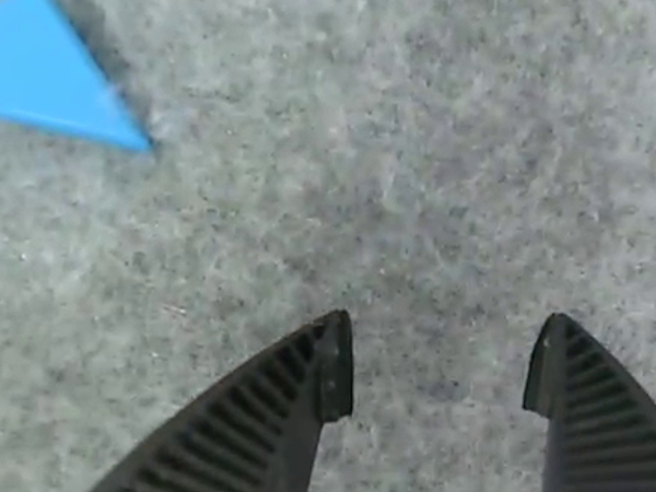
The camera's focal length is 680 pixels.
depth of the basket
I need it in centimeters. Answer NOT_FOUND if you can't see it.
NOT_FOUND
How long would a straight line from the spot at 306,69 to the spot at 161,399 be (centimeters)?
7.0 cm.
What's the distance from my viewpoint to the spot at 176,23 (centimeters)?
13.2 cm.
